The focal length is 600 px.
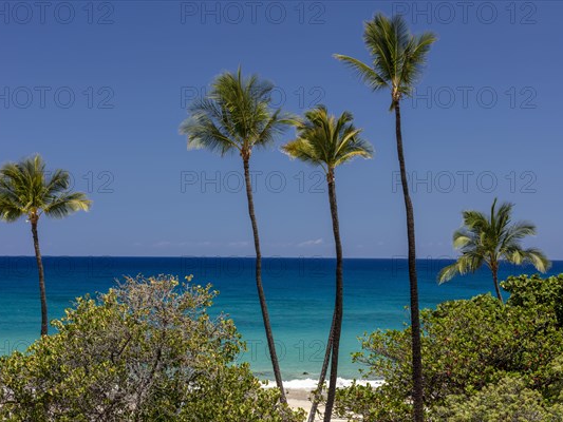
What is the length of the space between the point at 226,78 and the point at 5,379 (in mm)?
13504

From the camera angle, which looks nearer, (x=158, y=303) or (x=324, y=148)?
(x=158, y=303)

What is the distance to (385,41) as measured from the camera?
17.6 metres

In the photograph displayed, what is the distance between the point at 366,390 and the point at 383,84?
395 inches

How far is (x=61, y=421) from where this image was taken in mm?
12591

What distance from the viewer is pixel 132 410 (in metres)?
13.3

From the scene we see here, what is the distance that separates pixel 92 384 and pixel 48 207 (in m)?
20.9

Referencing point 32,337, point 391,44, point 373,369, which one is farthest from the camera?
point 32,337

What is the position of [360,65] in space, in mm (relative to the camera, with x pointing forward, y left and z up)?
(17942, -2387, 4376)

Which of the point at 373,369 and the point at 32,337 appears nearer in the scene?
the point at 373,369

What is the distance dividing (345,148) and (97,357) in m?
11.2

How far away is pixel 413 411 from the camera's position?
17952 millimetres

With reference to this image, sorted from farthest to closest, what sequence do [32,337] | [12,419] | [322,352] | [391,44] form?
[32,337]
[322,352]
[391,44]
[12,419]

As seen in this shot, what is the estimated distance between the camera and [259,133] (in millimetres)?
23238

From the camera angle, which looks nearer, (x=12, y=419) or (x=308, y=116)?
(x=12, y=419)

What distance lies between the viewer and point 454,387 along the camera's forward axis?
63.9ft

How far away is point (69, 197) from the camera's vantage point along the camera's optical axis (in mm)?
32333

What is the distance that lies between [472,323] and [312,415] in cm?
665

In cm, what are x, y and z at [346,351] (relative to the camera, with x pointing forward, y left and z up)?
(5563, -612, -1316)

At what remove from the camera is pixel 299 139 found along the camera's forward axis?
2140cm

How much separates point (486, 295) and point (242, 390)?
15.0 metres

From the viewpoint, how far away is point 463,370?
762 inches

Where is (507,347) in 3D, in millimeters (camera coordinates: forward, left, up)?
(19889, -7556, -4571)
